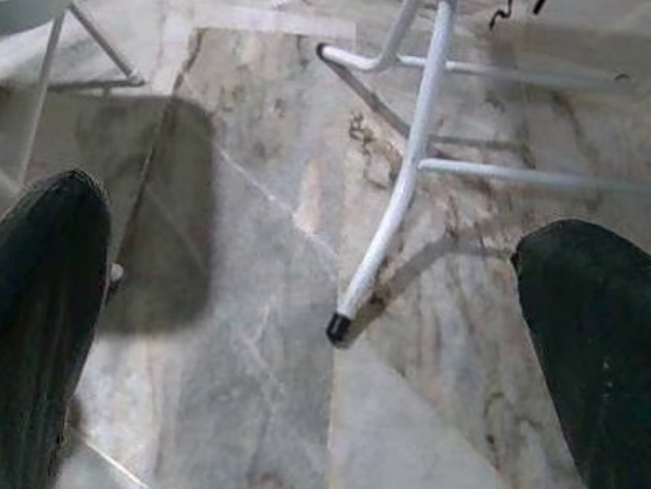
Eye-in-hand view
Could you estimate how far the point at x=395, y=126 is from the camera?
A: 1.63 m
B: 1.12 m
B
Could you estimate how far the point at x=445, y=187 is from the camera?
A: 0.54 m
B: 1.05 m
C: 0.27 m
D: 0.14 m
B
Could you estimate how far the point at x=389, y=147 is from the camera?
A: 0.54 m
B: 1.09 m
B
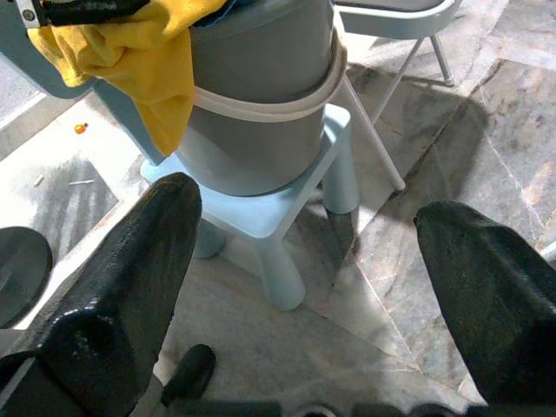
Could you estimate how far the point at x=545, y=19 is from the camera?
A: 1.08 m
B: 0.70 m
A
Could you estimate how far the point at x=547, y=138 is from the camera?
A: 1.89 m
B: 0.39 m
C: 0.86 m
D: 0.18 m
C
Could you estimate how far the point at x=464, y=32 is from the camera?
A: 1.10 m
B: 0.51 m
A
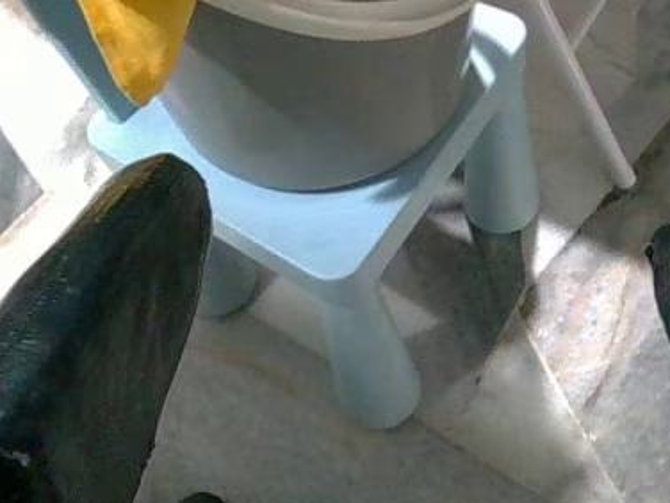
Could you estimate how far the point at x=524, y=122 is from the camera?
A: 1.33 m
B: 0.70 m
C: 0.19 m
D: 0.37 m
B
Could you estimate how far the point at x=264, y=400 is from the camera?
A: 0.77 m
B: 1.27 m
A
Could you estimate how far the point at x=268, y=316 is from the camera?
A: 1.39 m
B: 0.82 m
B
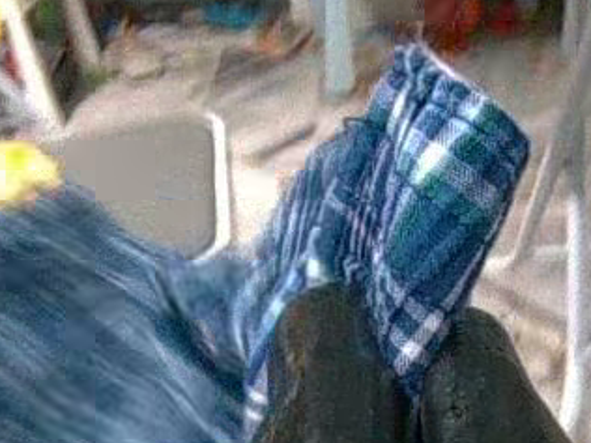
Could you estimate how far the point at x=418, y=137 is from the camera?
A: 0.08 m
B: 0.05 m
A
Could you estimate how far the point at x=279, y=361 is from the camera?
A: 0.04 m
B: 0.01 m
C: 0.02 m
D: 0.08 m
D
Could you estimate how far the point at x=378, y=382 is from the camera?
A: 0.07 m
B: 0.10 m
A
